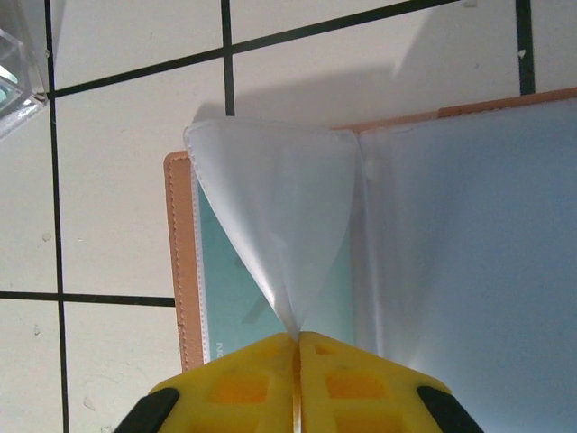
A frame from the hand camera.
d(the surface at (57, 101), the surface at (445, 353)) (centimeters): 20
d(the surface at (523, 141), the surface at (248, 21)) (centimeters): 10
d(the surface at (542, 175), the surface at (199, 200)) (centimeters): 11
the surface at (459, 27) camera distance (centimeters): 11
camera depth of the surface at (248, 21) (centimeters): 14
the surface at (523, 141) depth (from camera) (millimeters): 99
